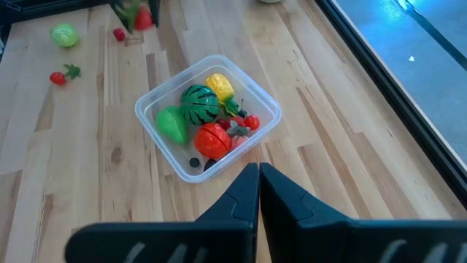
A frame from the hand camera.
Which object, the green ball seen at [63, 33] or the striped green melon, has more distance to the camera? The green ball.
How wide is the red tomato seen at [213, 142], so I know how far to open the claw? 5.3 centimeters.
The length of the green pear-like fruit seen at [171, 123] is what? 6.0 centimeters.
What distance is the green pear-like fruit seen at [171, 123] from the camera at? 37.0 centimeters.
